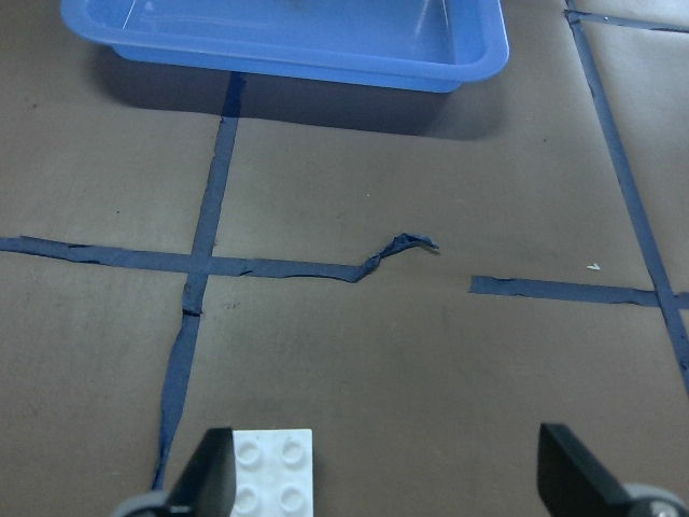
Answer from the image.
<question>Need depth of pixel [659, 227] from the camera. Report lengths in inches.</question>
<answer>It's about 11.2 in away.</answer>
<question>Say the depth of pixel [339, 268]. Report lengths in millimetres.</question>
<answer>Its depth is about 250 mm.</answer>
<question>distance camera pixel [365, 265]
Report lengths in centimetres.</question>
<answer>Close to 25.1 cm.</answer>
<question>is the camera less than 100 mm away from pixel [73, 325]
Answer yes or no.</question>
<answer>No.</answer>
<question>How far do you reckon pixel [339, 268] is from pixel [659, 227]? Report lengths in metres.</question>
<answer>Somewhere around 0.187 m.</answer>
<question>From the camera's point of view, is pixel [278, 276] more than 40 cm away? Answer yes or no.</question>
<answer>No.</answer>
